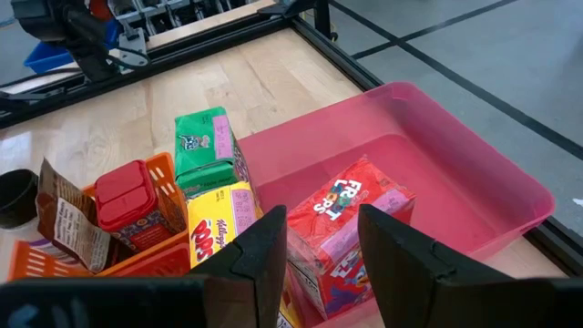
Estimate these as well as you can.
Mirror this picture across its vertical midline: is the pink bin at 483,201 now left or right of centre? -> left
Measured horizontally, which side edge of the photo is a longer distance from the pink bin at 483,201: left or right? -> left
